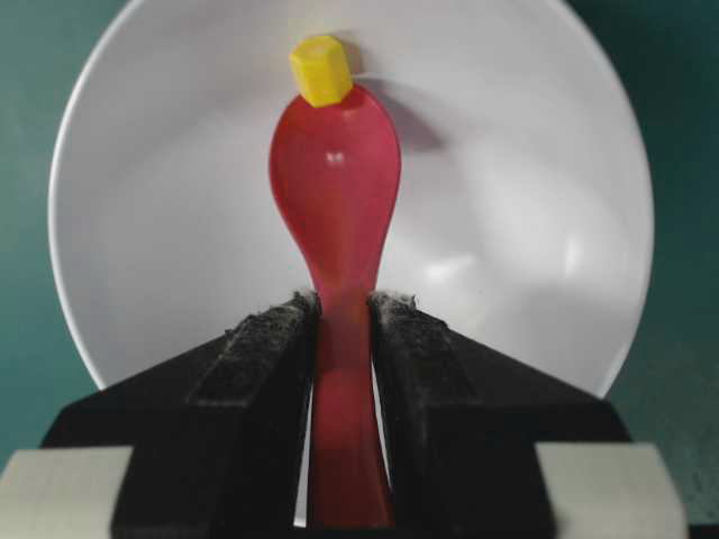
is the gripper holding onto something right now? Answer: yes, its fingers are closed around something.
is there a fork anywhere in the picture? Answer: no, there's no fork in view.
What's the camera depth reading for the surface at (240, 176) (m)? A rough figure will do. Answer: 0.22
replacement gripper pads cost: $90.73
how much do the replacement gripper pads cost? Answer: $90.73
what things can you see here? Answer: a red spoon, a small yellow piece, a white bowl, a green surface and the black gripper fingers.
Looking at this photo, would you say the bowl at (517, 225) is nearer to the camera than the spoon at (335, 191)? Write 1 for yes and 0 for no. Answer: 0
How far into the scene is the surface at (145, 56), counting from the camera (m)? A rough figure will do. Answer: 0.18
